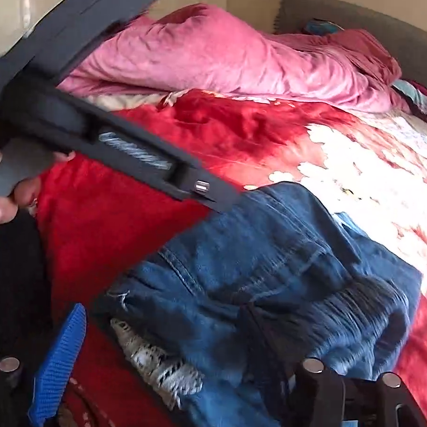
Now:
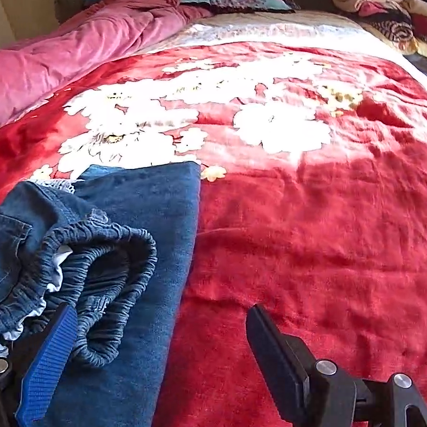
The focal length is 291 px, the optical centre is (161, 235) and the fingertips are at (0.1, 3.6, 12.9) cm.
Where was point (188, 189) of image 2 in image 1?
[416, 295]
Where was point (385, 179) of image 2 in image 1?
out of view
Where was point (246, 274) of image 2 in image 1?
[421, 381]
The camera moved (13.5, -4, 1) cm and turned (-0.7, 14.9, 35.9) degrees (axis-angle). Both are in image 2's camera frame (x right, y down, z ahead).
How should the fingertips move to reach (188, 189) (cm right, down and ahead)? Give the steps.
In image 1: (416, 295)
Lens distortion: too large to triangulate
Depth by eye ≈ 20.8 cm
Right of the camera = (x - centre x) × depth / focal length = (188 - 161) × 20.8 / 291 = 1.9 cm
Down from the camera = (y - centre y) × depth / focal length = (189 - 235) × 20.8 / 291 = -3.3 cm
Offset = (right, down, depth) - fingertips = (1.9, -3.3, 20.8) - (0.1, 3.6, 12.9) = (1.8, -6.9, 7.9) cm
Between the fingers? no
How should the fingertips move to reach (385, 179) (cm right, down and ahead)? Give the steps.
In image 1: out of view, so can't triangulate
Depth by eye ≈ 18.8 cm
Right of the camera ≈ 18.9 cm
Down from the camera ≈ -4.7 cm
Offset = (right, down, depth) - fingertips = (18.9, -4.7, 18.8) - (0.1, 3.6, 12.9) = (18.8, -8.3, 5.9) cm
Between the fingers? no
